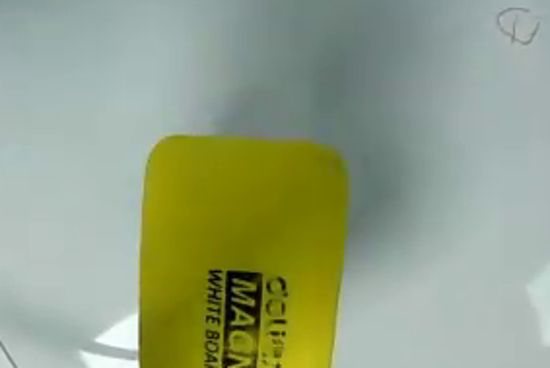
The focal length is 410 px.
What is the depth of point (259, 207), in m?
0.09
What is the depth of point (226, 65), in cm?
17.7
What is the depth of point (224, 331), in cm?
8.7
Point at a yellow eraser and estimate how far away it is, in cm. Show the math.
Pixel: (243, 215)
Opposite edges: (141, 329), (333, 338)
Apparent span = √((333 - 141)² + (338 - 329)²) = 192 px
Real span ≈ 4.3 cm
Depth = focal length · real span / apparent span = 410 · 4.3 / 192 = 9.2 cm
